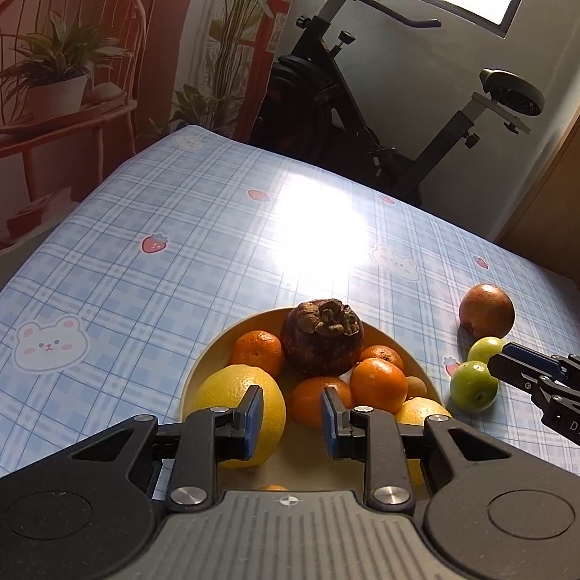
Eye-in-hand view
the mangosteen @ (321, 335) width (real): 5.8 centimetres
the reddish-brown fruit @ (485, 310) depth (from camera): 31.8 centimetres
nearest to cam (the green fruit @ (475, 387)|the yellow bowl @ (300, 464)): The yellow bowl
